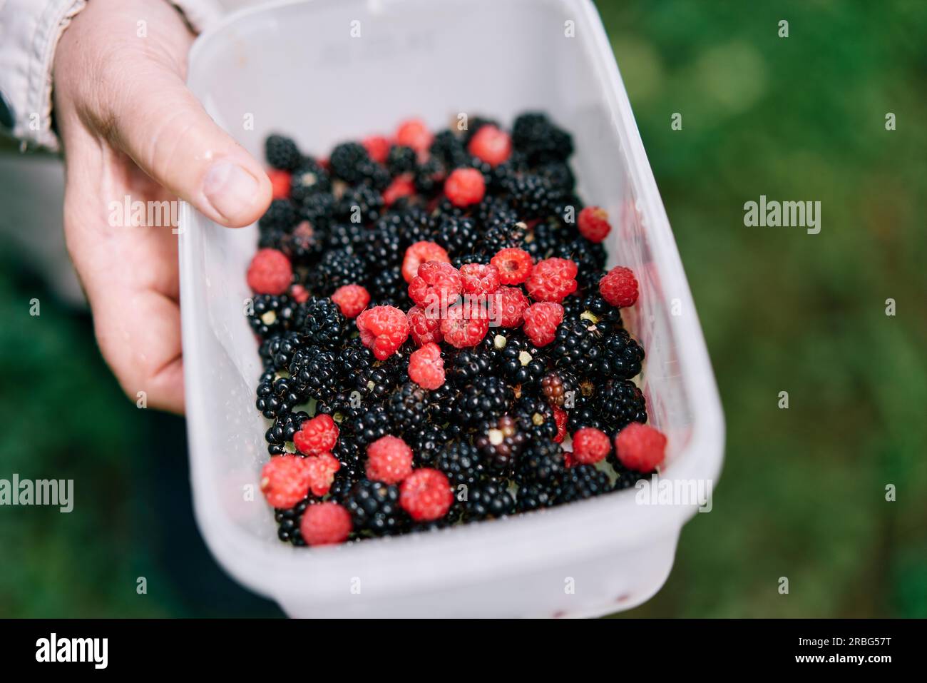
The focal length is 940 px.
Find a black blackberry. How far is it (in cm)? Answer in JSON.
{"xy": [376, 509], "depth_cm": 29.7}
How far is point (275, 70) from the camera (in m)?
0.40
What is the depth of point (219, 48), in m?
0.38
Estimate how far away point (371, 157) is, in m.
0.41
